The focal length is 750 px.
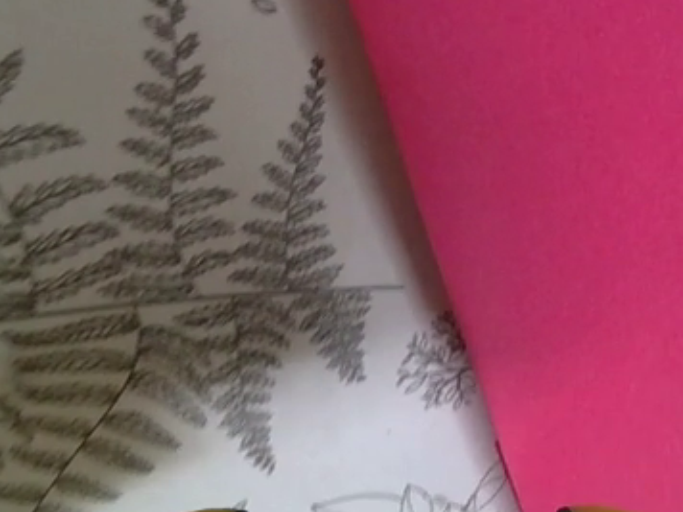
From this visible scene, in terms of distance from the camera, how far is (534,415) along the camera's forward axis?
5.16 inches

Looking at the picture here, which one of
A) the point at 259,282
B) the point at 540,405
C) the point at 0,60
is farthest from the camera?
the point at 540,405

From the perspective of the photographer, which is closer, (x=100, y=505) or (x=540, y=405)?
(x=100, y=505)

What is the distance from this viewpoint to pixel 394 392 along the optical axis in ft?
0.402

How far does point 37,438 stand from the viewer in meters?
0.100

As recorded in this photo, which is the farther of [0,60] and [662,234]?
[662,234]

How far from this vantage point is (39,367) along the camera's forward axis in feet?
0.320

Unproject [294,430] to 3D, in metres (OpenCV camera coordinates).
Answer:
(-0.007, 0.027, 0.116)

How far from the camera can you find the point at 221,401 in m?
0.110

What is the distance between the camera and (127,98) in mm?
94

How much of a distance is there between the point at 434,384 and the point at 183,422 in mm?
42

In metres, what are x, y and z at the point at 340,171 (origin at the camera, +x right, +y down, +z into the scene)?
(0.000, -0.012, 0.109)

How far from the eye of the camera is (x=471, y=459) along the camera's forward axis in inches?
5.27

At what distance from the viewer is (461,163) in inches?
4.32

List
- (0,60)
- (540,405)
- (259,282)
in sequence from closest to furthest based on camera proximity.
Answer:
1. (0,60)
2. (259,282)
3. (540,405)

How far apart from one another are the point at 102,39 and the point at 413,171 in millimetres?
44

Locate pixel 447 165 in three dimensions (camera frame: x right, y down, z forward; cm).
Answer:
(1.6, -1.3, 10.9)

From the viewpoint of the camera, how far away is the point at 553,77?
4.45 inches

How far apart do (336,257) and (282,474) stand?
3.5 cm

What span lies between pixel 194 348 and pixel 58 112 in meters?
0.036
